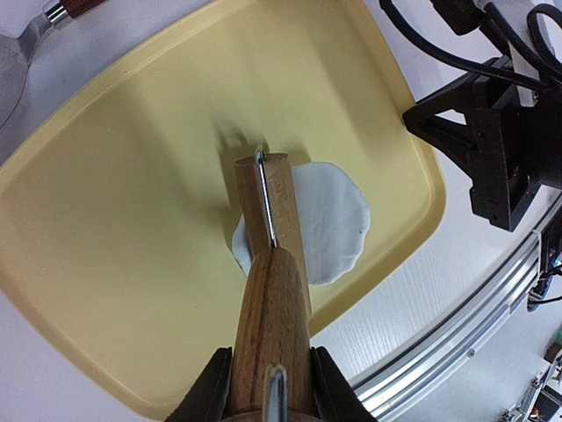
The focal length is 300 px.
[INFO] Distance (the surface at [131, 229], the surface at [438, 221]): 9.2 in
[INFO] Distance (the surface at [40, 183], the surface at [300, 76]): 7.0 in
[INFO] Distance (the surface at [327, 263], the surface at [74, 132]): 6.8 in
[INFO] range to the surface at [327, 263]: 7.1 in
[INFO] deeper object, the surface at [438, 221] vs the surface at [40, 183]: the surface at [438, 221]
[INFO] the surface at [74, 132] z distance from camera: 5.8 in
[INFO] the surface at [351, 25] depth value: 7.0 in
